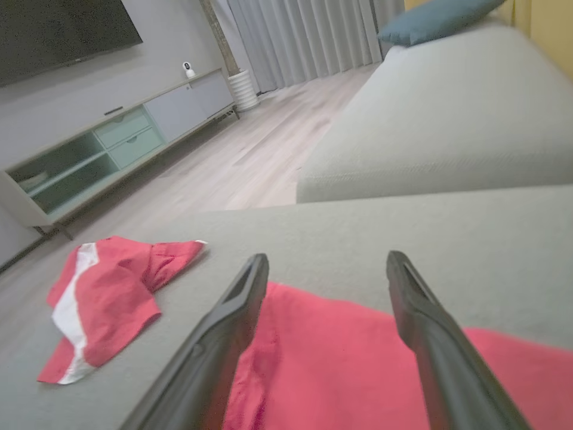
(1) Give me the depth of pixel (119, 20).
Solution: I'd say 2.55 m.
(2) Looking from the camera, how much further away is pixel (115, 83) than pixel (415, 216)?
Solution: Something like 2.26 m.
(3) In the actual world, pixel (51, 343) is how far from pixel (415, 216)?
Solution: Approximately 0.47 m.
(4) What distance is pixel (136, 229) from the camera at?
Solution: 1.69 m, roughly.
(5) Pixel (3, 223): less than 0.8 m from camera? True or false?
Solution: false
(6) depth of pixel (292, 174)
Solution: Estimated at 1.53 m.
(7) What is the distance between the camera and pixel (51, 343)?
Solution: 0.38 m.
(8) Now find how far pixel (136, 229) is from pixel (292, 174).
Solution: 0.90 m
